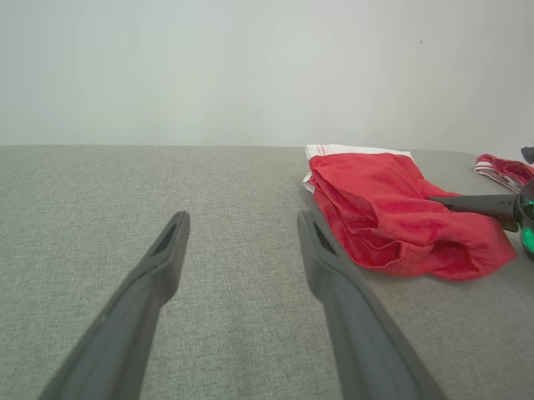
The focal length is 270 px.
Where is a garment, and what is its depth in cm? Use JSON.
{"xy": [404, 238], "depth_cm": 19.2}
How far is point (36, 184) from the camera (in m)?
0.27
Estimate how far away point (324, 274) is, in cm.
7.8
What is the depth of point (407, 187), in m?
0.26
